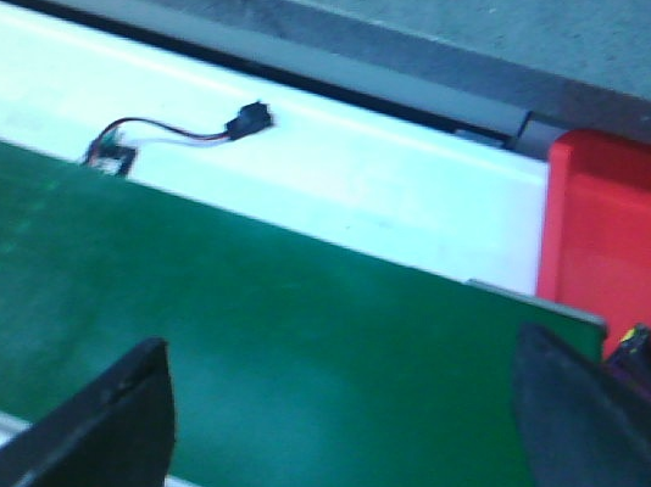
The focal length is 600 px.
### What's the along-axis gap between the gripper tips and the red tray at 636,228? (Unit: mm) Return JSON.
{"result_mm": 321}

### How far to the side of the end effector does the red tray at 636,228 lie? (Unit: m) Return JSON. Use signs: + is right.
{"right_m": 0.218}

